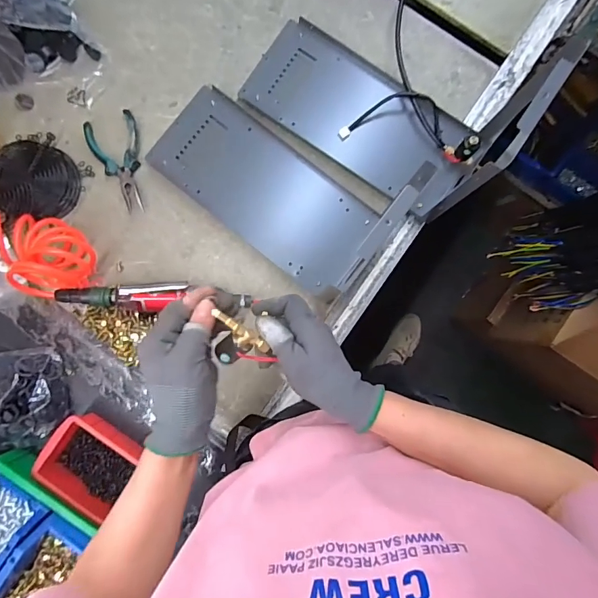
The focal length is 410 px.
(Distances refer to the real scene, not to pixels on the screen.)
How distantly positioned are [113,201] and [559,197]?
3.470 feet

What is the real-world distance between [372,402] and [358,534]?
0.122m

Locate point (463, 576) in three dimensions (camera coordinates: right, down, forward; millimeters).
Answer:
(86, 145, 219)

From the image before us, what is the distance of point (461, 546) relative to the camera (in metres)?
0.239

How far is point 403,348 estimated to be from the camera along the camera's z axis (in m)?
1.337

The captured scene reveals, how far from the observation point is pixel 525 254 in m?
0.933

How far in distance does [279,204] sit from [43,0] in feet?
1.464

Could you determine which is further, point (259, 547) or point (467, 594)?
point (259, 547)

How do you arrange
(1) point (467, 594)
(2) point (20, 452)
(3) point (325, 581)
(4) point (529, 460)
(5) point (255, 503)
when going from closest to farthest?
(1) point (467, 594) → (3) point (325, 581) → (5) point (255, 503) → (4) point (529, 460) → (2) point (20, 452)

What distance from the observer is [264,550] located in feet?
0.860

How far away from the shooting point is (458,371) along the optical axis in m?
1.481

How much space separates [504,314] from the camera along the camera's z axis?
42.62 inches

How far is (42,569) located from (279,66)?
0.784 metres

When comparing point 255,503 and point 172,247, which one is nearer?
point 255,503

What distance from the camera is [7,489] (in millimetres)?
535

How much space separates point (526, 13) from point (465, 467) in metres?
0.723

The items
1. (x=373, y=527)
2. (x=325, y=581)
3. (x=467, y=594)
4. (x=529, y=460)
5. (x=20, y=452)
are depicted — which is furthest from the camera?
(x=20, y=452)

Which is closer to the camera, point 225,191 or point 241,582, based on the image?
point 241,582

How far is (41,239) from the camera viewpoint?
0.551 metres

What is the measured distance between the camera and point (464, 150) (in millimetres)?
593

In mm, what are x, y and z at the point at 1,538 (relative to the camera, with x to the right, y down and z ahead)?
(-378, 305, 519)

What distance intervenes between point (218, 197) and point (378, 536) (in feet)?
1.663

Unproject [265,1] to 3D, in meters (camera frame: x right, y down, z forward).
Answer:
(-0.053, -0.476, 0.653)
